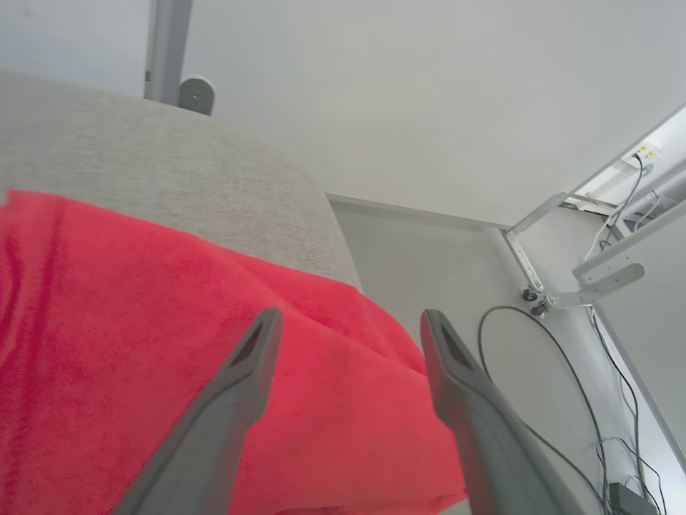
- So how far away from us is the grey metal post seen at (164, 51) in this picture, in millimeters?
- ~385 mm.
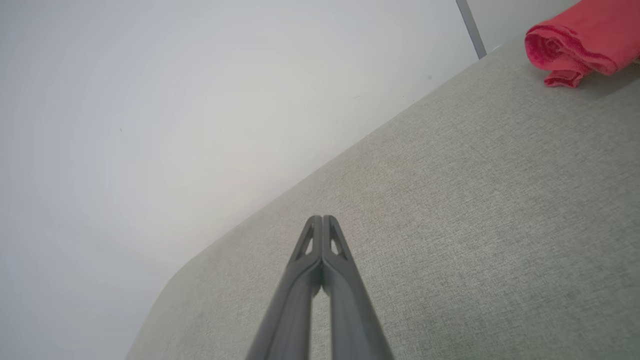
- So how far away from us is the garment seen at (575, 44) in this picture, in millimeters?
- ~191 mm.
